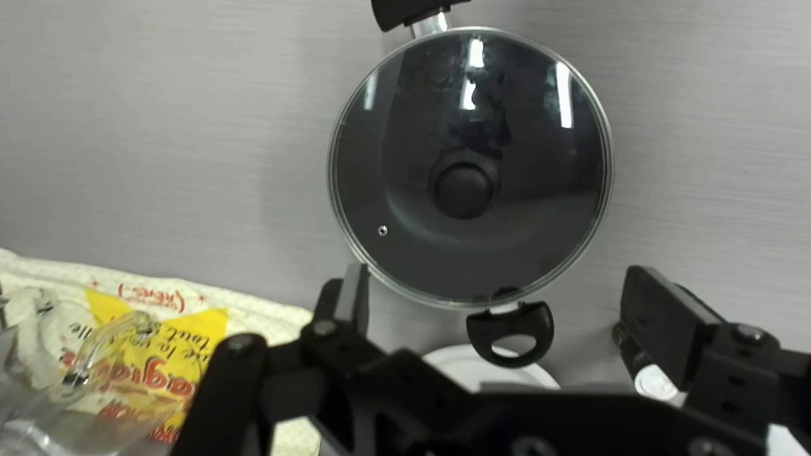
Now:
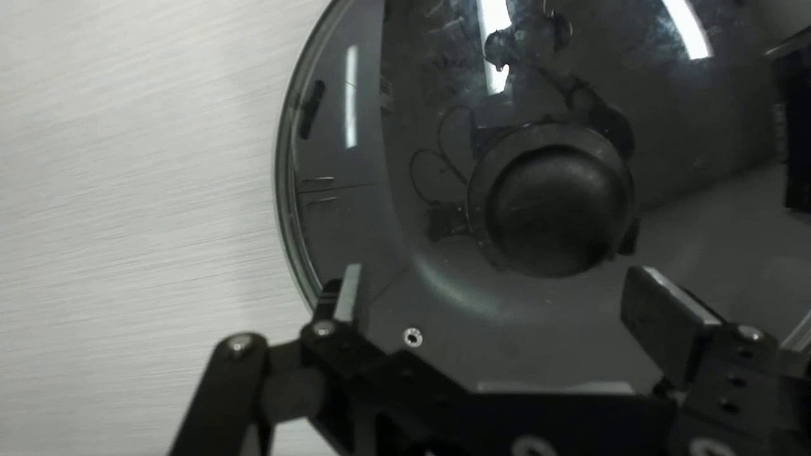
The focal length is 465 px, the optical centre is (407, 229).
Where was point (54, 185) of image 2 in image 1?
[146, 67]
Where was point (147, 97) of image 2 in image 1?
[240, 32]
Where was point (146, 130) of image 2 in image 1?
[231, 53]
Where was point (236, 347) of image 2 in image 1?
on the gripper
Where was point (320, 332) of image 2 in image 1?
on the gripper
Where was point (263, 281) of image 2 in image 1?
[285, 178]
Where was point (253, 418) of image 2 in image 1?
on the gripper
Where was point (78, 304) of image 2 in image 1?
[138, 156]
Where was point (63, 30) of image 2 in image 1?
out of view
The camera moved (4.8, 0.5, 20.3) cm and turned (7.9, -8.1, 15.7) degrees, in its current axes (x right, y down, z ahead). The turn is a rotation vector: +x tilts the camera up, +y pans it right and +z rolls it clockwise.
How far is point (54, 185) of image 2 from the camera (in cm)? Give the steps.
In image 1: (146, 67)
Lens distortion: small
Corrected for the turn = (146, 67) rotated by (-7.9, 8.1, -15.7) degrees = (210, 204)
Shift in x = 210 - 54 = 156 px
Pixels from centre = 210 - 407 = -197 px
Depth = (focal length * move right - pixels from centre * move ahead) / shift = (465 * 4.8 - (-197) * 20.3) / 156 = (2232 - (-3999.1)) / 156 = 6231.1 / 156 = 39.9 cm
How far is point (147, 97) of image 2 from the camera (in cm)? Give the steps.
In image 1: (240, 32)
Lens distortion: small
Corrected for the turn = (240, 32) rotated by (-7.9, 8.1, -15.7) degrees = (281, 149)
Shift in x = 281 - 147 = 134 px
Pixels from centre = 281 - 407 = -126 px
Depth = (focal length * move right - pixels from centre * move ahead) / shift = (465 * 4.8 - (-126) * 20.3) / 134 = (2232 - (-2557.8)) / 134 = 4789.8 / 134 = 35.7 cm
